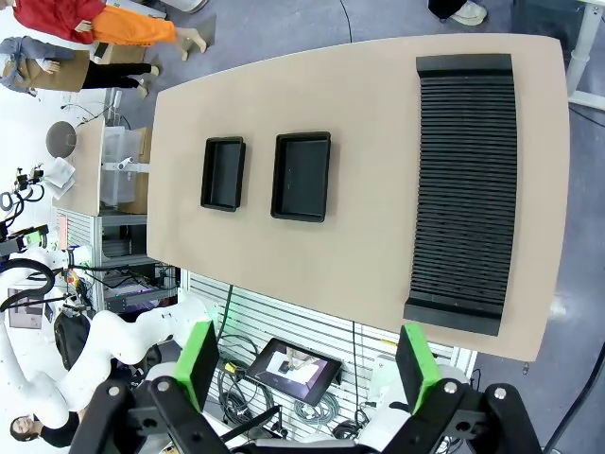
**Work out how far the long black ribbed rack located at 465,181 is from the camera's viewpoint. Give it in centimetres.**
54cm.

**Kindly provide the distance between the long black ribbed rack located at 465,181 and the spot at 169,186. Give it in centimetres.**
88cm.

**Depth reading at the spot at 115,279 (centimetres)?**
238cm.

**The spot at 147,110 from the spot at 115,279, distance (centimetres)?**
152cm.

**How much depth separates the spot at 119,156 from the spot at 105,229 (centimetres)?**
49cm.

